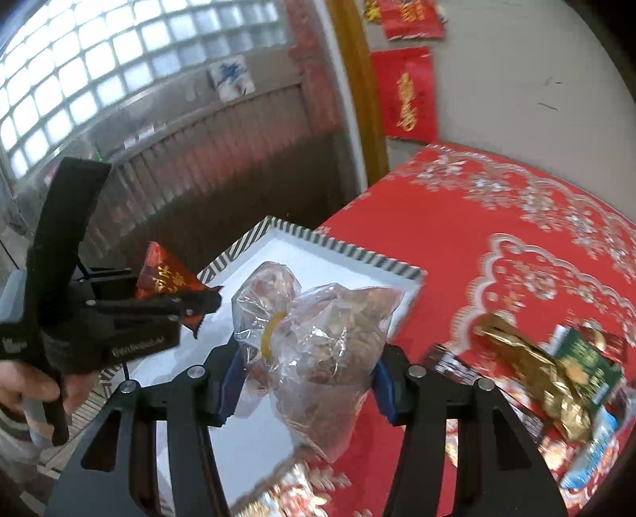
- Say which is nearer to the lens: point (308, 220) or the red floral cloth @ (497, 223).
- the red floral cloth @ (497, 223)
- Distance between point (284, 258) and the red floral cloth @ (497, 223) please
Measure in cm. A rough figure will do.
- 31 centimetres
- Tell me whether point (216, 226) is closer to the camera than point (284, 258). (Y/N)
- N
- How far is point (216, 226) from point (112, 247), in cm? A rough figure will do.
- 22 centimetres
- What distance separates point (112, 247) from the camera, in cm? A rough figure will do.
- 34 centimetres
